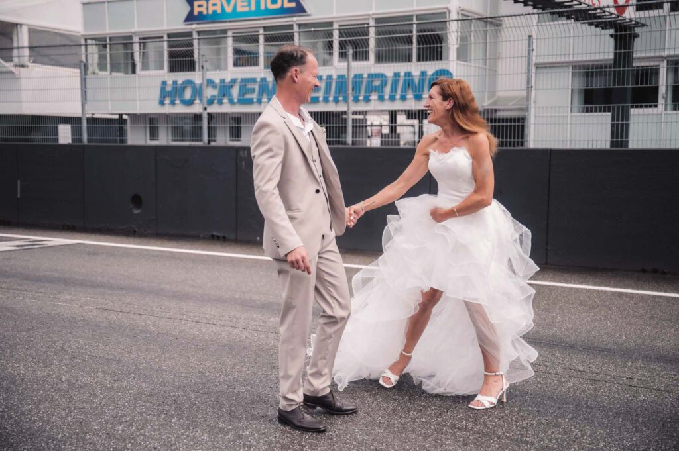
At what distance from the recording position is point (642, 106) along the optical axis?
8992mm

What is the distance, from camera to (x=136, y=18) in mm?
29875

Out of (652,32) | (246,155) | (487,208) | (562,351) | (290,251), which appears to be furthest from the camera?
(246,155)

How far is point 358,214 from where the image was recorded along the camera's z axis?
4914 mm

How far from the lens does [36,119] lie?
42.9ft

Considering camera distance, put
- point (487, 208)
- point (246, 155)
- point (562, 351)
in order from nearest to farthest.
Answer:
point (487, 208)
point (562, 351)
point (246, 155)

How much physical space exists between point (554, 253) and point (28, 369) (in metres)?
6.33

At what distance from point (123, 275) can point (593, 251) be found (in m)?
5.53

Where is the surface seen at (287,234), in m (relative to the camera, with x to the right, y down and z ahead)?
(-0.27, 0.04, 3.95)

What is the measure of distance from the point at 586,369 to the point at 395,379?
1398 millimetres

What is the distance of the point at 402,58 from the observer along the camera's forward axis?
11328 millimetres

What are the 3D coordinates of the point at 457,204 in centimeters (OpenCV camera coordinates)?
(73, -13, 476)

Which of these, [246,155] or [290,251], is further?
[246,155]

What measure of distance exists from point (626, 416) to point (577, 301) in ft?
10.3

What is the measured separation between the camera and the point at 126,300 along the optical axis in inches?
290

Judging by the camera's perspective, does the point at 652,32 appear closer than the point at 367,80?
Yes

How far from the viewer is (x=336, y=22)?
86.5 feet

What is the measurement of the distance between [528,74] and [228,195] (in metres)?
4.66

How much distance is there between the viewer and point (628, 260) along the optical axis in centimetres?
895

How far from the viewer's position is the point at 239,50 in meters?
14.3

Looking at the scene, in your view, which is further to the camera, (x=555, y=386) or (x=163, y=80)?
(x=163, y=80)

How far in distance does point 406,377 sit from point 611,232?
487 centimetres

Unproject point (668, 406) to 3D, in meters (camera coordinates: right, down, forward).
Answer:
(1.95, 1.08, 4.52)
